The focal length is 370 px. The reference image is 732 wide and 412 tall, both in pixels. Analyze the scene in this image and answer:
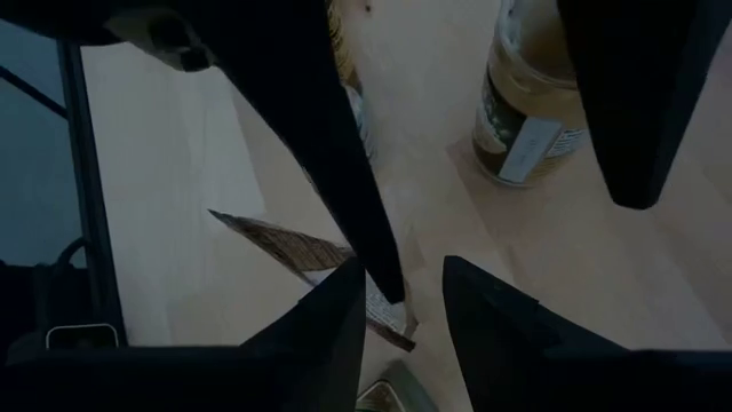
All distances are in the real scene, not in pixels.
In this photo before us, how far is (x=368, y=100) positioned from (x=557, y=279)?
0.17 meters

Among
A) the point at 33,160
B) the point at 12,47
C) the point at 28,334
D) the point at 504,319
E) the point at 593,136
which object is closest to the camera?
the point at 504,319

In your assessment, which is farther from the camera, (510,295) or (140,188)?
(140,188)

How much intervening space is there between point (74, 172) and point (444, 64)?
0.30 m

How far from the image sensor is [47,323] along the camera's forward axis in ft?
0.68

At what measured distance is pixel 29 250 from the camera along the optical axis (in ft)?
0.91

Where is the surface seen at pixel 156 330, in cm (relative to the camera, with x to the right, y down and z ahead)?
(-14.2, 8.2, 24.6)

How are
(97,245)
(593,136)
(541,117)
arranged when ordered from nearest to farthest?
(593,136), (541,117), (97,245)

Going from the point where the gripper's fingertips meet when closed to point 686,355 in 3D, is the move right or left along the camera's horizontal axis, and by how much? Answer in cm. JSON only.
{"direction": "right", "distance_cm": 2.0}

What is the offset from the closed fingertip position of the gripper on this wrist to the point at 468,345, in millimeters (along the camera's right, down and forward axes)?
(12, 13, -24)

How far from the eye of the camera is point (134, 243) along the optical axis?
0.27 metres

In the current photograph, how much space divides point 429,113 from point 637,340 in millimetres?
182

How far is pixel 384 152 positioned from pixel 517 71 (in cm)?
12.8

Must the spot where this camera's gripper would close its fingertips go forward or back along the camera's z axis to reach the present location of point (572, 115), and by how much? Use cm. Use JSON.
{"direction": "forward", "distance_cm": 3.5}

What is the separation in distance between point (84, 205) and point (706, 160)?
0.43m

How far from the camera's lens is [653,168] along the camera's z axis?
100 millimetres

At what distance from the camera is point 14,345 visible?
0.653ft

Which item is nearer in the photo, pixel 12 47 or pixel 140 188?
pixel 140 188

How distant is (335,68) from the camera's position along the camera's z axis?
0.07 metres

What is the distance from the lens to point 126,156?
290mm

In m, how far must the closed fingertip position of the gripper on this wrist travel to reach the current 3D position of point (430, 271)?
0.12

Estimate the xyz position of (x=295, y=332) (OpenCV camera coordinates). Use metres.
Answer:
(-0.012, 0.021, 0.062)

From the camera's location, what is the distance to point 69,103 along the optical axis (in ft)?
1.02

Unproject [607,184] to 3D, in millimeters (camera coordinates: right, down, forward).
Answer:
(75, -7, 115)

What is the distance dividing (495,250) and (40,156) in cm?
36.1

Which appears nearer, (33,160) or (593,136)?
(593,136)

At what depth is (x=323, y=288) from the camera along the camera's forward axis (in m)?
0.08
